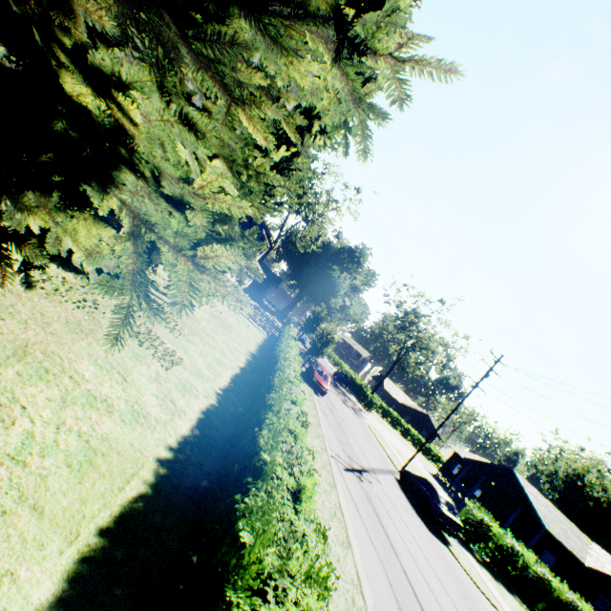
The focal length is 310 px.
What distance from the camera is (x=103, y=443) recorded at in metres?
4.95

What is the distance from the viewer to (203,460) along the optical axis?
6535 millimetres

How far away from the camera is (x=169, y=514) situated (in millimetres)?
4789

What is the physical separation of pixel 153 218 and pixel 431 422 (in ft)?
241

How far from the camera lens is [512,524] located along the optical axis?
31234 millimetres

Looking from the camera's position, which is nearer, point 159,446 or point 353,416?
point 159,446

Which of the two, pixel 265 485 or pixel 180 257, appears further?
pixel 265 485

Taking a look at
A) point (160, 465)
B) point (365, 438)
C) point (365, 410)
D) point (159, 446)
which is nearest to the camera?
point (160, 465)

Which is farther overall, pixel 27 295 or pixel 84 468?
pixel 27 295

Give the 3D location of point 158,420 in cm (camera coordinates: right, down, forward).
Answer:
(-312, 245, 650)

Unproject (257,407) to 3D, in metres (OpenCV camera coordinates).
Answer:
(-1.35, 2.84, 8.54)

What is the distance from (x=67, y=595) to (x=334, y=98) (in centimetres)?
792

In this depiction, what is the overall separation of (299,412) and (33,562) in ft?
17.5

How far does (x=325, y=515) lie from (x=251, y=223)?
30.7 m

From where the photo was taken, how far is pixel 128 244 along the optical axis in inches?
121

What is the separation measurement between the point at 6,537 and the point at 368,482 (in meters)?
14.3

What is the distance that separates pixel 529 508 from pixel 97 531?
3442cm

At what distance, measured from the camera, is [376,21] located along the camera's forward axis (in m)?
4.78

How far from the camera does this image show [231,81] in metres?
5.17

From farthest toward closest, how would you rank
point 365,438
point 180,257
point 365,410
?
point 365,410, point 365,438, point 180,257

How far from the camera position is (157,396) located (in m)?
7.18

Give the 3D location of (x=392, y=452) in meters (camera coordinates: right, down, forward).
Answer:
(8.30, 13.92, 29.02)

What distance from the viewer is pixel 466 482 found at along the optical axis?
3906 cm
